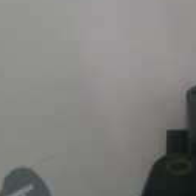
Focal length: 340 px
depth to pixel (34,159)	125 millimetres
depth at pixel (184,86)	113 millimetres
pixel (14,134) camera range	128 millimetres
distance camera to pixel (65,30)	127 millimetres
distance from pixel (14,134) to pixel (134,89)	44 millimetres
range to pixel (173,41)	116 millimetres
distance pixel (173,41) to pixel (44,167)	62 millimetres
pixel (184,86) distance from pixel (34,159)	57 millimetres
